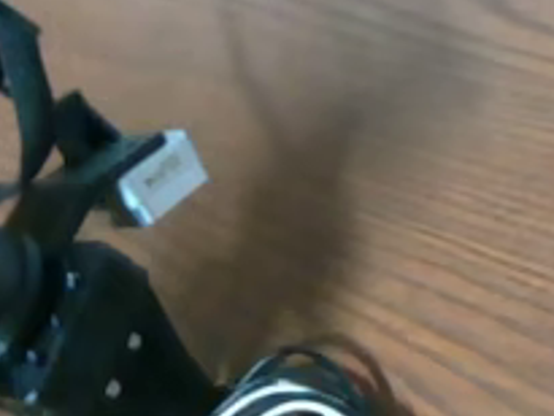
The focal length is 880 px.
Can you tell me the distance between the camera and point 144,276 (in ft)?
1.203

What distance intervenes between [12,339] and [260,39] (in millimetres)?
278

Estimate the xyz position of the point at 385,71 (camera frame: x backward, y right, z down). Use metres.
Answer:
(-0.496, 0.061, -0.075)

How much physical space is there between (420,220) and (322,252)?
2.10 inches

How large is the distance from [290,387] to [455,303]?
8.3 cm

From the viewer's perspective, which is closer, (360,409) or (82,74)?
(360,409)

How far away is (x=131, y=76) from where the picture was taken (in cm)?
60.3

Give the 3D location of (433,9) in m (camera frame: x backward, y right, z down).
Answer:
(-0.503, 0.089, -0.112)

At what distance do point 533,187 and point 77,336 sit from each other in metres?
0.211

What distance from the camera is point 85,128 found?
0.397 meters

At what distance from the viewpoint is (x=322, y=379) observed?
39.4cm

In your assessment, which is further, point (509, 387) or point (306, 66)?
point (306, 66)

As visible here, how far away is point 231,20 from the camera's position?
0.585m

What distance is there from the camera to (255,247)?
476 mm

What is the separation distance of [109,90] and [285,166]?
0.526ft

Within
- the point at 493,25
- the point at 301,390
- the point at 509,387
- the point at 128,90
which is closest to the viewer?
the point at 509,387

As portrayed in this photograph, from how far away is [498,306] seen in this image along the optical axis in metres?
0.384

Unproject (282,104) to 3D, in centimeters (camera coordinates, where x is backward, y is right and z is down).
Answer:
(-52.2, 0.6, -5.8)

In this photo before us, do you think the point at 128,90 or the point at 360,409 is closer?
the point at 360,409

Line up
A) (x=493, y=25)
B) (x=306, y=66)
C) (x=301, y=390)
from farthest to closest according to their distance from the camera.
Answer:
(x=306, y=66), (x=493, y=25), (x=301, y=390)

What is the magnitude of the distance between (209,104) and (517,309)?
0.249 m

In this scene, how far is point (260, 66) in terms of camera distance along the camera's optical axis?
0.548 m

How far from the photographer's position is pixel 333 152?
48.3 cm
